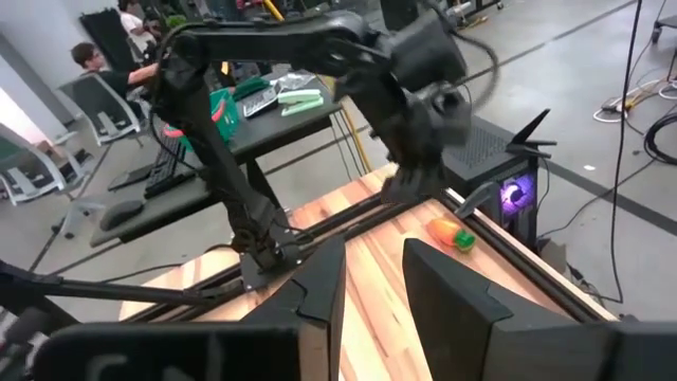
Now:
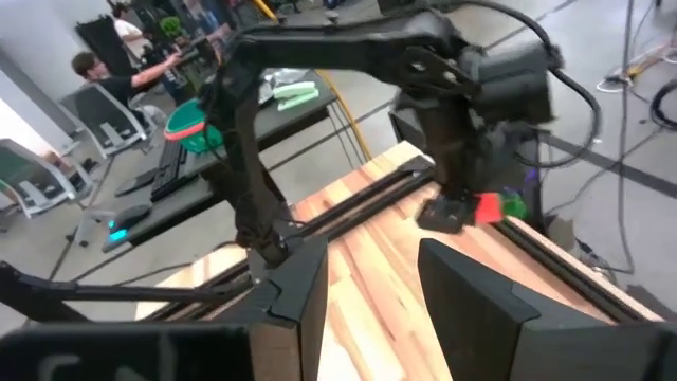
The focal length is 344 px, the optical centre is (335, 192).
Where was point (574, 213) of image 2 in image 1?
[567, 238]
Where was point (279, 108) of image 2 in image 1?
[283, 113]
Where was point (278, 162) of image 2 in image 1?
[276, 166]
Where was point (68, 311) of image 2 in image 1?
[53, 307]
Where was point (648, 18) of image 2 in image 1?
[646, 53]
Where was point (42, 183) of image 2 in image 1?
[32, 172]
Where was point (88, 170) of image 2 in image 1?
[80, 162]
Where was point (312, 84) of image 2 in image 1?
[317, 91]
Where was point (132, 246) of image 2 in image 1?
[121, 242]
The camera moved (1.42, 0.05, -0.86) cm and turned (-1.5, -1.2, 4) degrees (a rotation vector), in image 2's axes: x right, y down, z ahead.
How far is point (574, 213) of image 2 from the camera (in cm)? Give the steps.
In image 1: (567, 238)
Lens distortion: small
Without the rotation = (567, 238) rotated by (1.5, 1.2, -4) degrees = (579, 213)
Shift in x = 579 - 574 = 5 px, too small to triangulate
Estimated depth ≈ 151.3 cm
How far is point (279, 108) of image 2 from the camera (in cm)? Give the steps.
In image 1: (283, 113)
Lens distortion: small
Without the rotation = (283, 113) rotated by (1.5, 1.2, -4) degrees = (284, 107)
Shift in x = 284 - 279 = 5 px, too small to triangulate
Estimated depth ≈ 97.9 cm
